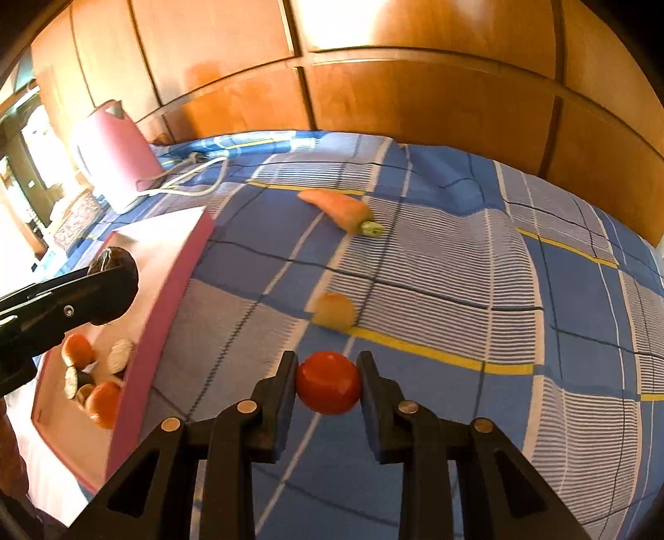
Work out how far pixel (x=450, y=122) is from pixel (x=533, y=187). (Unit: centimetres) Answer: My estimate is 14.9 centimetres.
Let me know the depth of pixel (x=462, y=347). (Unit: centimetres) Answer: Looks like 15.0 centimetres.
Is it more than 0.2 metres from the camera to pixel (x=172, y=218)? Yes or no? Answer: Yes
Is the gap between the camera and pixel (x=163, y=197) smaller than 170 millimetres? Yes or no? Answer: No
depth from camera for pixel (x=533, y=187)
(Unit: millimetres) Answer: About 227 millimetres.
